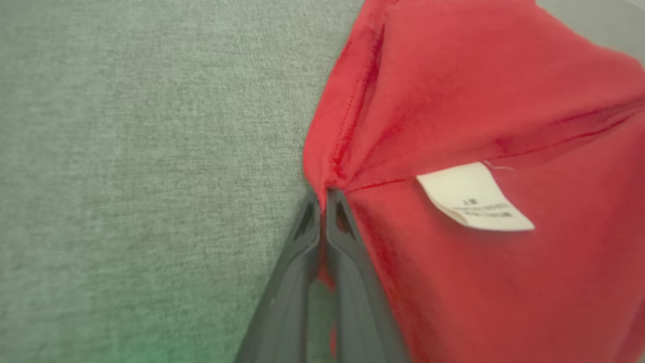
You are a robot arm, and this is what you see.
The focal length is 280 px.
more remote of the point at (20,251) and the point at (396,81)	the point at (396,81)
measured distance the cloth seen at (467,117) to the label seen at (476,198)	3.7cm
point-to-point distance the point at (20,251)–the point at (211,63)	9.4cm
the point at (306,265) depth value	7.5cm
3D distance between the point at (96,261) and the point at (100,294)	1.0cm
